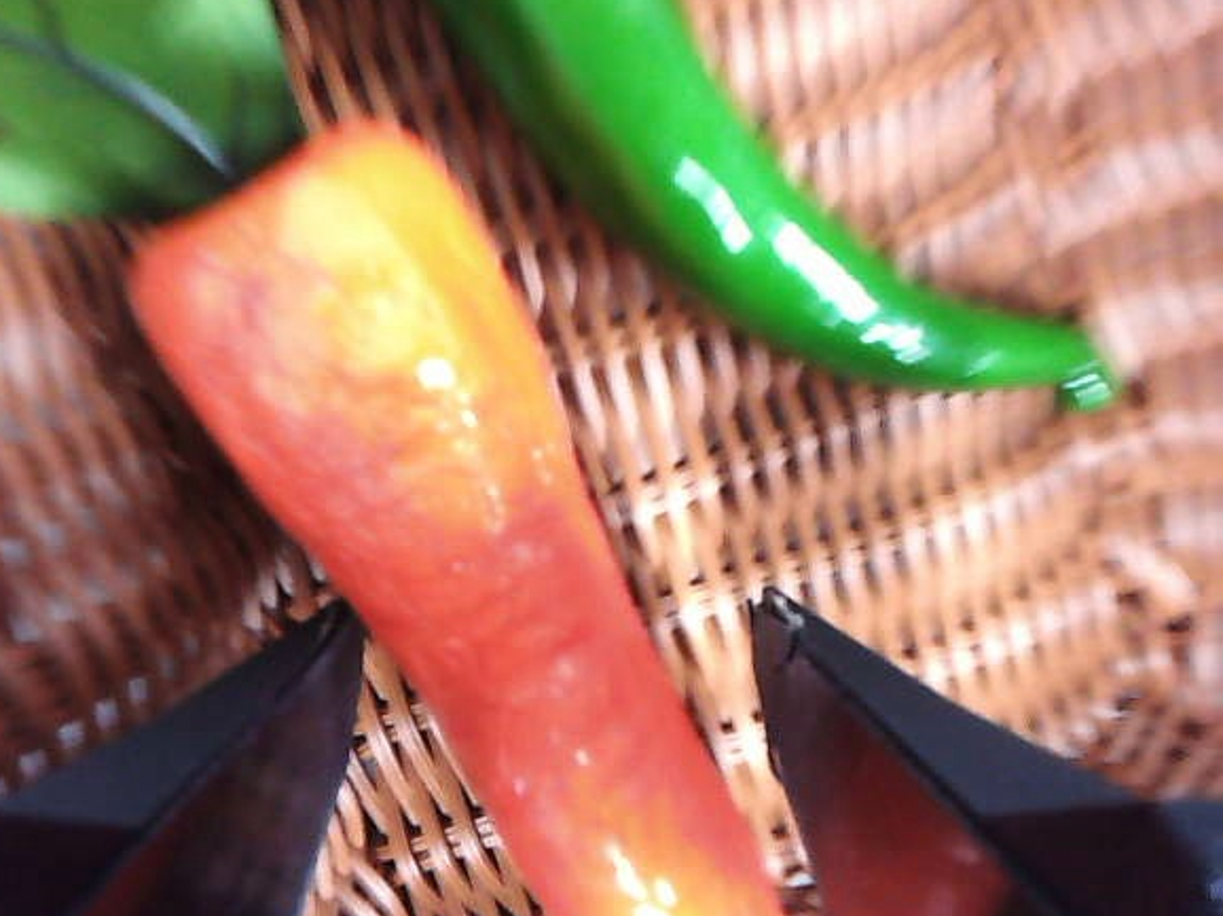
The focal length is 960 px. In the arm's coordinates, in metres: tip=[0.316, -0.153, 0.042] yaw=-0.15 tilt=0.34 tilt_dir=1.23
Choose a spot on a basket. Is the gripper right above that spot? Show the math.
Basket: pixel (885, 493)
Spot straight below the gripper: (553, 591)
Error right in the image ≈ 0.054 m
Error up in the image ≈ 0.014 m
Image right, in the arm's axes = (cos(yaw), sin(yaw)) = (cos(-0.15), sin(-0.15)) = (0.989, -0.149)
Image up, in the arm's axes = (-sin(yaw), cos(yaw)) = (0.149, 0.989)
Move = error right × image right + error up × image up = 0.054 × (0.989, -0.149) + 0.014 × (0.149, 0.989) = (0.055, 0.006) m
New position = tip + move = (0.316, -0.153) + (0.055, 0.006) = (0.371, -0.147) m
Distance to move = √(0.055² + 0.006²) = 0.055 m
Lined up (within 0.02 m)? 0.055 ≥ 0.02, so no
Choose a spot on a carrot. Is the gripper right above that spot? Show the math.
Carrot: pixel (443, 534)
Spot straight below the gripper: (553, 591)
Error right in the image ≈ -0.015 m
Error up in the image ≈ 0.015 m
Image right, in the arm's axes = (cos(yaw), sin(yaw)) = (cos(-0.15), sin(-0.15)) = (0.989, -0.149)
Image up, in the arm's axes = (-sin(yaw), cos(yaw)) = (0.149, 0.989)
Move = error right × image right + error up × image up = -0.015 × (0.989, -0.149) + 0.015 × (0.149, 0.989) = (-0.013, 0.017) m
New position = tip + move = (0.316, -0.153) + (-0.013, 0.017) = (0.303, -0.136) m
Distance to move = √((-0.013)² + 0.017²) = 0.021 m
Lined up (within 0.02 m)? 0.021 ≥ 0.02, so no
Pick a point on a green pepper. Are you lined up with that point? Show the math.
Green pepper: pixel (716, 197)
Spot straight below the gripper: (553, 591)
Error right in the image ≈ 0.021 m
Error up in the image ≈ 0.057 m
Image right, in the arm's axes = (cos(yaw), sin(yaw)) = (cos(-0.15), sin(-0.15)) = (0.989, -0.149)
Image up, in the arm's axes = (-sin(yaw), cos(yaw)) = (0.149, 0.989)
Move = error right × image right + error up × image up = 0.021 × (0.989, -0.149) + 0.057 × (0.149, 0.989) = (0.029, 0.053) m
New position = tip + move = (0.316, -0.153) + (0.029, 0.053) = (0.345, -0.100) m
Distance to move = √(0.029² + 0.053²) = 0.060 m
Lined up (within 0.02 m)? 0.060 ≥ 0.02, so no
